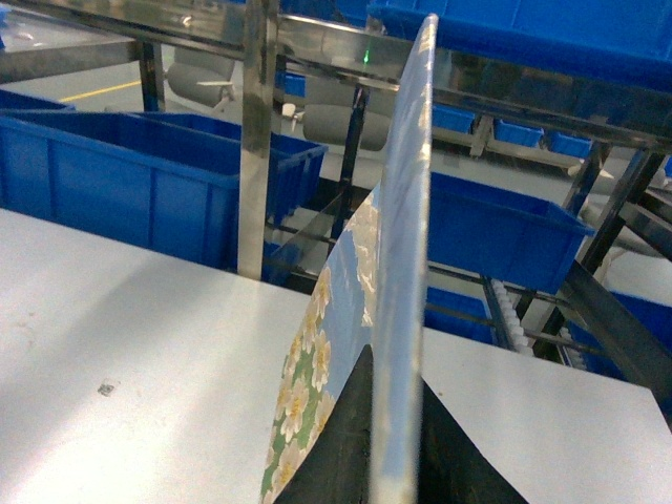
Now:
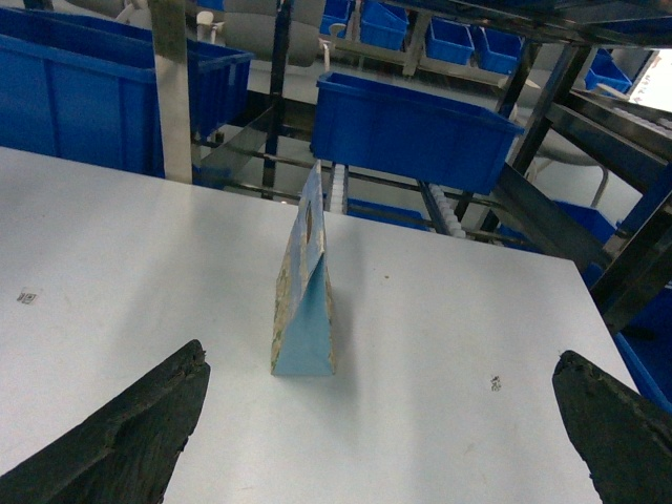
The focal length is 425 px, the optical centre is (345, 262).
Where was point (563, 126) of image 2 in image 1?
[637, 226]
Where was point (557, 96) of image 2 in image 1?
[631, 193]
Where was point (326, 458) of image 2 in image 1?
out of view
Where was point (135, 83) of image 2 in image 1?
[222, 189]
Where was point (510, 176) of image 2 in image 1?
[580, 275]
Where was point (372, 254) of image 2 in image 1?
[427, 366]
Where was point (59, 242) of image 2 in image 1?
[139, 334]
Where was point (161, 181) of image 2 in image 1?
[233, 276]
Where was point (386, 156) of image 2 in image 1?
[449, 250]
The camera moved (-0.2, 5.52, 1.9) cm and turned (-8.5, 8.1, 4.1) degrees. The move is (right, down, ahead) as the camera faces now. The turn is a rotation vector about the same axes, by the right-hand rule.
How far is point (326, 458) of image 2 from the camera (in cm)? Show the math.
In image 1: out of view, so can't triangulate
Depth ≈ 33.4 cm
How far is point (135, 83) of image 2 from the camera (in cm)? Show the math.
In image 1: (222, 189)
Lens distortion: small
Without the rotation = (222, 189) rotated by (8.5, -8.1, -4.1) degrees = (140, 128)
Shift in y = 128 - 83 = 45 px
Pixels from centre = 128 - 262 = -134 px
Depth = (focal length × move down - pixels from centre × move ahead) / shift = (425 × 5.52 - (-134) × 1.9) / 45 = (2346 - (-254.6)) / 45 = 2600.6 / 45 = 57.8 cm
